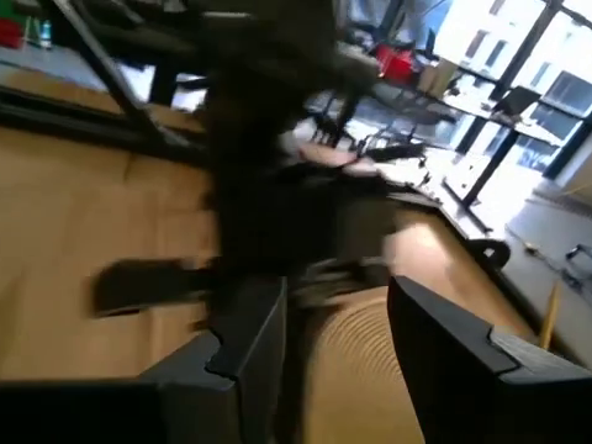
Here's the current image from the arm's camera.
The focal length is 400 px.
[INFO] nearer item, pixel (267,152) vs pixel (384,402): pixel (267,152)
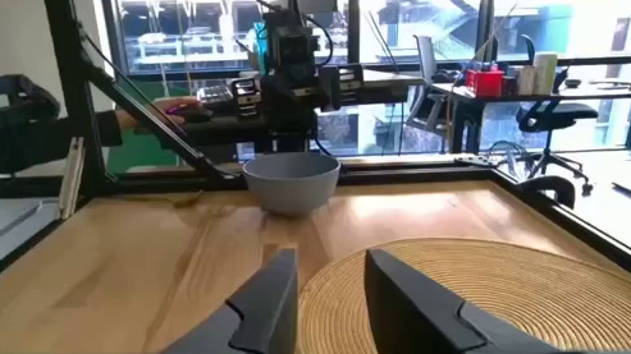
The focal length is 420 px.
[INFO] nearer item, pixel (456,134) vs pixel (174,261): pixel (174,261)
